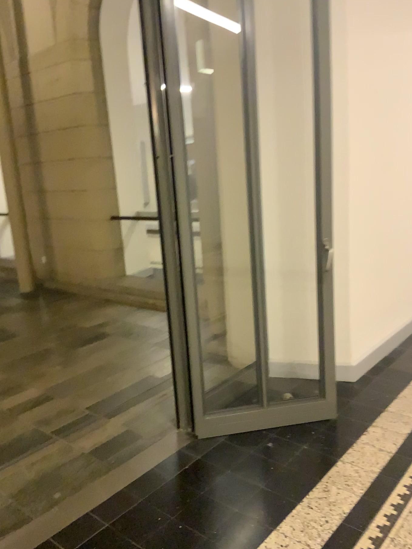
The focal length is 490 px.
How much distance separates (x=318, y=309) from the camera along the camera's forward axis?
2.71m

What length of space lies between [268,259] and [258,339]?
0.58 meters

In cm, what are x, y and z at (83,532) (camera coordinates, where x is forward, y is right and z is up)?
(212, -53, -111)

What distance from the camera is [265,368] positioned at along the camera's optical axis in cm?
284

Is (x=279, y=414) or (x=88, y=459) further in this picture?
(x=279, y=414)

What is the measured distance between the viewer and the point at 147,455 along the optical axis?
263 cm

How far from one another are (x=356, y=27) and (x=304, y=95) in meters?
0.72

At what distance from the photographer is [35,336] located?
4814 mm

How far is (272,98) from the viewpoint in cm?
286

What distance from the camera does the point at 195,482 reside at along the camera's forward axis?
2.38m

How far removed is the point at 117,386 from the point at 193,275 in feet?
4.35

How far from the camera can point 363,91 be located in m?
3.26

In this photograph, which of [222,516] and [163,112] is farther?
[163,112]

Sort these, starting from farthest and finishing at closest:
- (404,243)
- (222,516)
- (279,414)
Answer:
(404,243) > (279,414) > (222,516)

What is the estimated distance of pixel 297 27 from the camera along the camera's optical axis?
291cm

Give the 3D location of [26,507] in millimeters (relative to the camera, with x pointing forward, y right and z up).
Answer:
(2281, -831, -1081)

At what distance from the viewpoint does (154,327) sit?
4695 millimetres

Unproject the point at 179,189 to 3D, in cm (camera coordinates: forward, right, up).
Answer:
(247, -14, 43)

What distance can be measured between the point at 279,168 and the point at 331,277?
78 cm

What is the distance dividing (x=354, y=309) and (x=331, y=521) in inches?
61.4

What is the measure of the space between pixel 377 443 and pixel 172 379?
3.79 ft

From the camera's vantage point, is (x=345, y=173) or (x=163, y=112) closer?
(x=163, y=112)

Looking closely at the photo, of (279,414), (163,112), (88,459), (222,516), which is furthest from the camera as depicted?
(279,414)
